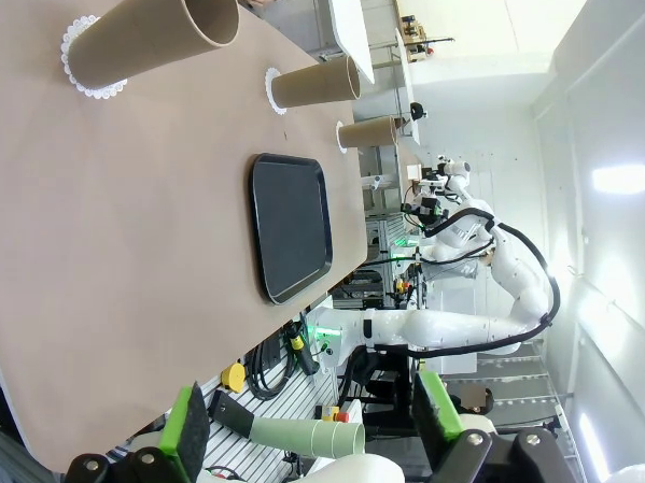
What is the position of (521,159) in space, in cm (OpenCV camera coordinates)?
(295.6, -122.4, 520.9)

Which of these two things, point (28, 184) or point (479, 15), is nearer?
point (28, 184)

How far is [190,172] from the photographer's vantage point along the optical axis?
18.86 inches

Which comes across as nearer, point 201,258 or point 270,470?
point 201,258

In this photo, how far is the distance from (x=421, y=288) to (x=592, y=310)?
215.4 cm

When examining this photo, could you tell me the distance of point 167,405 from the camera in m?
0.406

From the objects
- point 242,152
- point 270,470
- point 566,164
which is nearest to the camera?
point 242,152

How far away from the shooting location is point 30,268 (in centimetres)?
26.4

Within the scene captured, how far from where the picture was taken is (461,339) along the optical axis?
1074 mm

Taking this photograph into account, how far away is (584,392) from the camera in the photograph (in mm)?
3608

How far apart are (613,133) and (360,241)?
123.45 inches

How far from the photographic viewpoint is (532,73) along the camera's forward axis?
145.42 inches

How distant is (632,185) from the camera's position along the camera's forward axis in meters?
2.562

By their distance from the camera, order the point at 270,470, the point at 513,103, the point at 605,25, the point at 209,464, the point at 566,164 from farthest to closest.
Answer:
the point at 513,103 → the point at 566,164 → the point at 605,25 → the point at 270,470 → the point at 209,464

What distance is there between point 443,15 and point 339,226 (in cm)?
464.5

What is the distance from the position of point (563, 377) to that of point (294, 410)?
479.6cm

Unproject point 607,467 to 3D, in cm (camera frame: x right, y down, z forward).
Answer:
(283.0, 219.7, 261.8)

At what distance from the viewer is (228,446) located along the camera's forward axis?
0.728 meters

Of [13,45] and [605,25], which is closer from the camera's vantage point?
[13,45]

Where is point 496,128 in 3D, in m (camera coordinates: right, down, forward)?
(2.587, -1.684, 5.249)

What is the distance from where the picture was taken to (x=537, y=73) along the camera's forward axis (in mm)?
3679

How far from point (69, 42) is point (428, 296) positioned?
314.6 cm

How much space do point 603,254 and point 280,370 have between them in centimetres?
376.2
